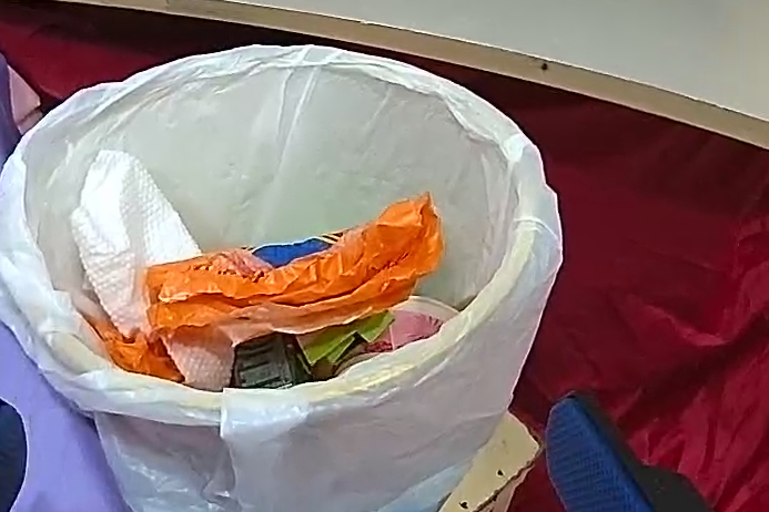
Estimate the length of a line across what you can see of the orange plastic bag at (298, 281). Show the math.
Real size ≈ 13.3 cm
Opposite edges: (149, 321), (443, 243)
Apparent size = √((443 − 149)² + (321 − 243)²) = 304 px
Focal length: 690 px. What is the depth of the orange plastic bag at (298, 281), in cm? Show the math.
Distance from the camera = focal length × real size ÷ apparent size = 690 × 13.3 ÷ 304 = 30.2 cm
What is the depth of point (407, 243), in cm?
29.9
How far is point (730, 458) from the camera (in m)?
0.52
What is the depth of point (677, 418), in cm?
56.9
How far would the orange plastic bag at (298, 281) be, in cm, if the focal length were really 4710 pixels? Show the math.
Distance from the camera = focal length × real size ÷ apparent size = 4710 × 13.3 ÷ 304 = 206.1 cm
